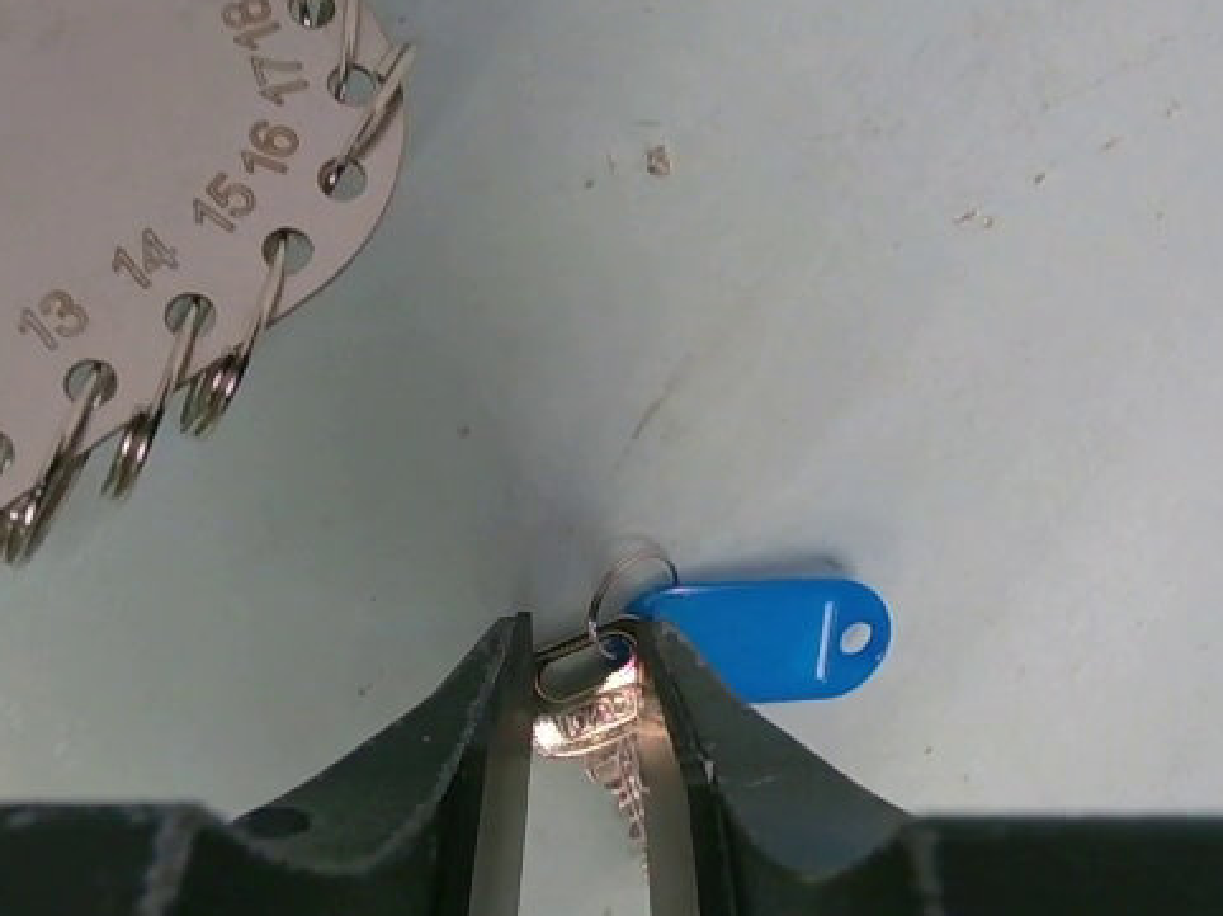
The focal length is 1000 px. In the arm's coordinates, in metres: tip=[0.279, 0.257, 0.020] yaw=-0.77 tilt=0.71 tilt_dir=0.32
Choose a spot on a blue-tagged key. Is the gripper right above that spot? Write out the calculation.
Blue-tagged key: at (785, 640)
Spot straight below the gripper: (564, 622)
Offset right in the image ≈ 0.039 m
Offset up in the image ≈ -0.008 m
Image right, in the arm's axes = (cos(yaw), sin(yaw)) = (cos(-0.77), sin(-0.77)) = (0.718, -0.696)
Image up, in the arm's axes = (-sin(yaw), cos(yaw)) = (0.696, 0.718)
Move = offset right × image right + offset up × image up = 0.039 × (0.718, -0.696) + (-0.008) × (0.696, 0.718) = (0.022, -0.033) m
Goal = tip + move = (0.279, 0.257) + (0.022, -0.033) = (0.301, 0.224) m
Length of the move = √(0.022² + (-0.033)²) = 0.040 m
Lined up (within 0.02 m)? 0.040 ≥ 0.02, so no
